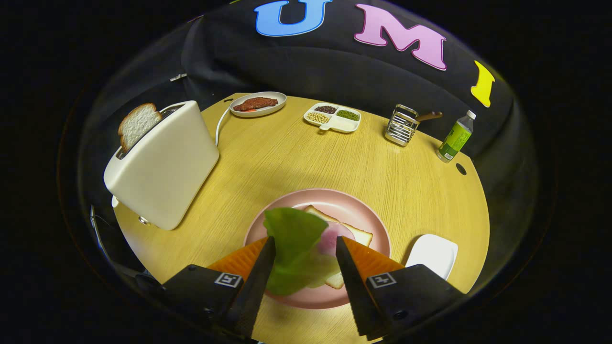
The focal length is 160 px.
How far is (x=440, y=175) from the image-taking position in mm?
326

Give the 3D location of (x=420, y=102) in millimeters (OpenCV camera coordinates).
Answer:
(428, -341, 425)

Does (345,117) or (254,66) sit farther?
(254,66)

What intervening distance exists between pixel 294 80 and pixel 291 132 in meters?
0.354

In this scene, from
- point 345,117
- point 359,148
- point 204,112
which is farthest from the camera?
point 204,112

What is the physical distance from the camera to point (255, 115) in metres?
0.426

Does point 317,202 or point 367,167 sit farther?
point 367,167

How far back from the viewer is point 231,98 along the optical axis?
1.923 feet

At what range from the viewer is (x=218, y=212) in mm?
231

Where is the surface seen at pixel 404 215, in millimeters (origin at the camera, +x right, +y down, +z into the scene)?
(175, 79, 248)

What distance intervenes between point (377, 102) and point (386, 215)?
1.665 ft

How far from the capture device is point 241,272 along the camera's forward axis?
75 millimetres

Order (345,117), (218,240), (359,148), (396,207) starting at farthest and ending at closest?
(345,117), (359,148), (396,207), (218,240)

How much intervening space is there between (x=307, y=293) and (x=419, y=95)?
0.727m

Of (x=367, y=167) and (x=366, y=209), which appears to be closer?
(x=366, y=209)

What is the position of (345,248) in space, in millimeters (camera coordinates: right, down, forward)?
(29, 66, 116)

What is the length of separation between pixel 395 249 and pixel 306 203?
17.3 centimetres

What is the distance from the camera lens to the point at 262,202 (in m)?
0.251

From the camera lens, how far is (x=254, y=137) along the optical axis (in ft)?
1.211

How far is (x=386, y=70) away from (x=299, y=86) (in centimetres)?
36.3

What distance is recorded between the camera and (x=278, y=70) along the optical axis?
0.497 m

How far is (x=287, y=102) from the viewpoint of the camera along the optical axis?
53.1 centimetres

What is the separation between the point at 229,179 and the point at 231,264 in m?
0.231
